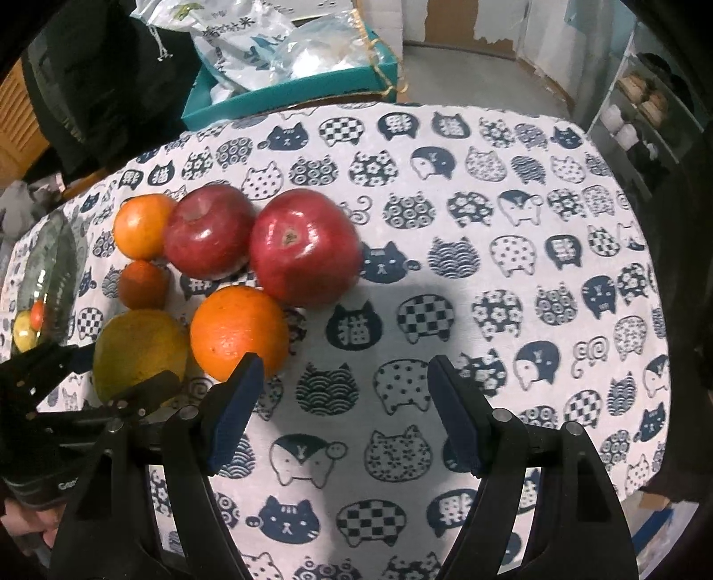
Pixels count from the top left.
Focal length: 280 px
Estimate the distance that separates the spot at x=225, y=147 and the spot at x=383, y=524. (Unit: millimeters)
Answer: approx. 337 millimeters
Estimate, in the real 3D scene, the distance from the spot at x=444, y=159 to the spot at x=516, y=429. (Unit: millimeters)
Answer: approx. 219 millimeters
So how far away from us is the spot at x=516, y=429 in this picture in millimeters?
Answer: approx. 65 millimeters
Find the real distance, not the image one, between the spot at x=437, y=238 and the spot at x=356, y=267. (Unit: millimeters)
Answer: approx. 76 millimeters
